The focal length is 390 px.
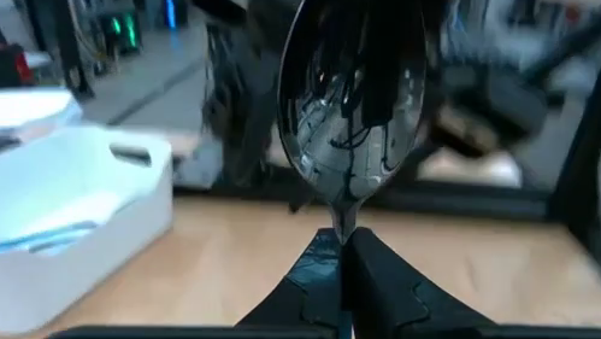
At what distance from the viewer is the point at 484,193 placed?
458mm

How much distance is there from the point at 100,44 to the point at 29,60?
0.647 m

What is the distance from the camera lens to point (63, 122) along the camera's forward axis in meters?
1.376

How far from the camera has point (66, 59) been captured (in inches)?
124.74

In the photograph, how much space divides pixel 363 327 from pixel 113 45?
4.366 meters

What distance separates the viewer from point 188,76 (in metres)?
3.829

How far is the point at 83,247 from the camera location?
0.981 ft

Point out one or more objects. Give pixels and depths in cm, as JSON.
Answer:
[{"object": "spoon", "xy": [355, 98], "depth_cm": 9.7}, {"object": "white bin", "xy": [47, 222], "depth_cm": 39.7}]

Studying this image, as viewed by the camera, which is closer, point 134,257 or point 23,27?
point 134,257

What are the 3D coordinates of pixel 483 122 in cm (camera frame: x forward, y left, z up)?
(17.8, -8.4, 2.1)

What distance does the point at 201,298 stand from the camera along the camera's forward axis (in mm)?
317

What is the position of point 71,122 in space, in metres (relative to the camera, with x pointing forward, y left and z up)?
(1.414, 0.829, 0.169)

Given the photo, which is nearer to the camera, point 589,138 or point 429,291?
point 429,291

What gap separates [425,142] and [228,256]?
0.225m

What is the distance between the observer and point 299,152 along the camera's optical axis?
99mm

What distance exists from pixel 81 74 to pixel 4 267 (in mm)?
3506

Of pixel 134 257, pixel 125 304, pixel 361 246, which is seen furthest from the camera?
pixel 134 257

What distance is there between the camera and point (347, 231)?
101mm
